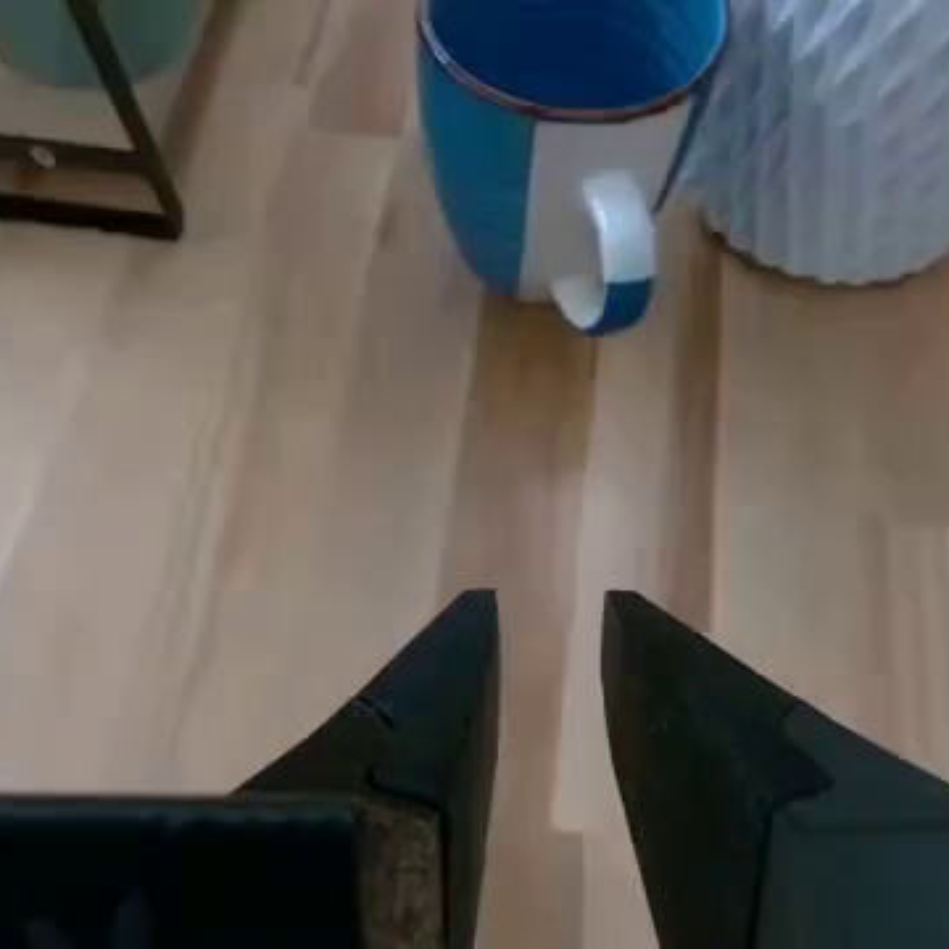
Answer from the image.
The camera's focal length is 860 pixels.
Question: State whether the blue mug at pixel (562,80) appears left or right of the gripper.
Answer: right

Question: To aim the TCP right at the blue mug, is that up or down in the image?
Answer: up

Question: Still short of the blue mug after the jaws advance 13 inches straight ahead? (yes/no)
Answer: no

